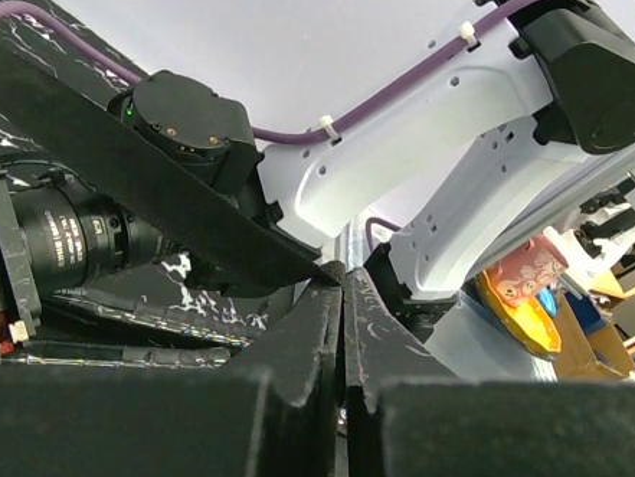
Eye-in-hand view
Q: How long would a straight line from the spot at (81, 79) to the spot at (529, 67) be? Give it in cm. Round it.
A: about 46cm
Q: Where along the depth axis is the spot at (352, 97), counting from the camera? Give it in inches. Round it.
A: about 29in
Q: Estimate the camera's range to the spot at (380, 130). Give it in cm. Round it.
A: about 32cm
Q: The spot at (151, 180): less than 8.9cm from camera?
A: no
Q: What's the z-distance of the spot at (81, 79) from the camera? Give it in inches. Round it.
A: about 23in
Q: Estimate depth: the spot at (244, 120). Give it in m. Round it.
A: about 0.32m
